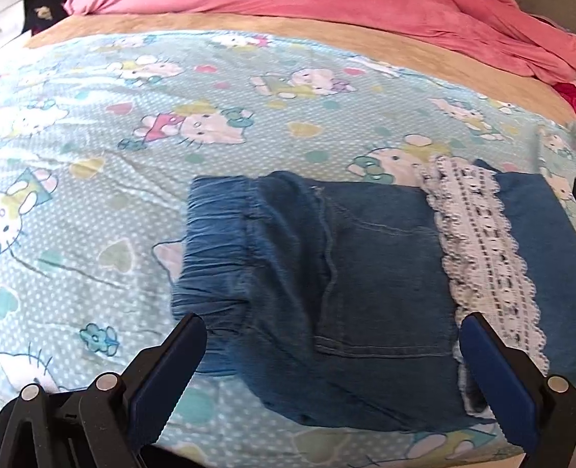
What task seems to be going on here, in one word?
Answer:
Folding
How far are the pants seen at 383,284 and the spot at pixel 514,42 from each other, in mm? Reply in plain English.
Answer:
In the real scene, the pants seen at 383,284 and the spot at pixel 514,42 are separated by 1135 mm, point to point.
depth from camera for the pants seen at 383,284
In mm, please. Reply in plain English.
Answer:
By my estimate, the pants seen at 383,284 are 174 mm from the camera.
From where this photo was taken, how far away is the cartoon-cat sheet seen at 138,172, in mm? Reply in plain English.
Answer:
From where the picture was taken, the cartoon-cat sheet seen at 138,172 is about 240 mm away.
Straight-line distance, the spot at pixel 565,163 to the cartoon-cat sheet seen at 138,172, in mm? Reply in plain English.
Answer:
From the spot at pixel 565,163 to the cartoon-cat sheet seen at 138,172 it is 594 mm.
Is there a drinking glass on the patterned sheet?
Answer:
No, there is no drinking glass on the sheet.
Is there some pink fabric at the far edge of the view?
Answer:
Yes, pink fabric can be seen along the far edge.
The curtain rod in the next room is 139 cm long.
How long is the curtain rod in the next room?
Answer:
The curtain rod in the next room is 139 cm long.
